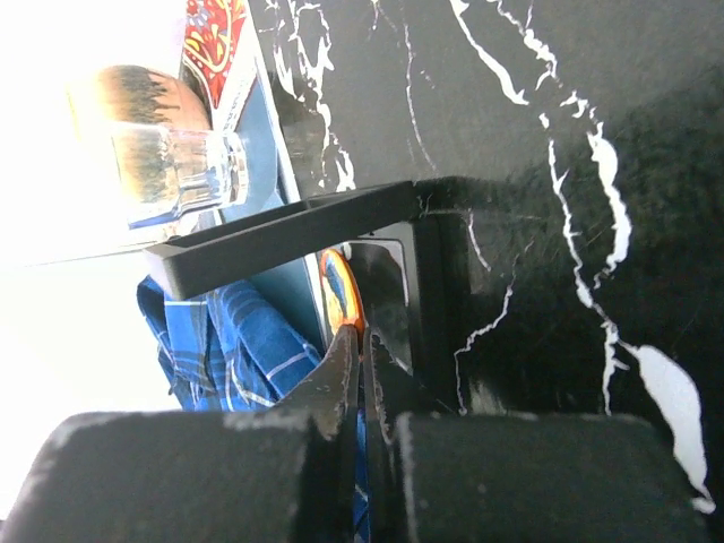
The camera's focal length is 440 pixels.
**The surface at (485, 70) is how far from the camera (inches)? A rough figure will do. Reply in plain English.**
In this image, the depth of the surface at (485, 70) is roughly 4 in.

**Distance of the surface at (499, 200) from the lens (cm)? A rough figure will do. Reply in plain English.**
The surface at (499, 200) sits 11 cm from the camera.

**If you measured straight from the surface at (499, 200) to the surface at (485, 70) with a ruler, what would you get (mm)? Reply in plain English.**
Taking depth into account, the surface at (499, 200) and the surface at (485, 70) are 31 mm apart.

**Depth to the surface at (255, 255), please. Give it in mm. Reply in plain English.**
The distance between the lens and the surface at (255, 255) is 101 mm.

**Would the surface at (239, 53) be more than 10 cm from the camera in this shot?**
yes

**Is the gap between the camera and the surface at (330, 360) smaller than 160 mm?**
yes

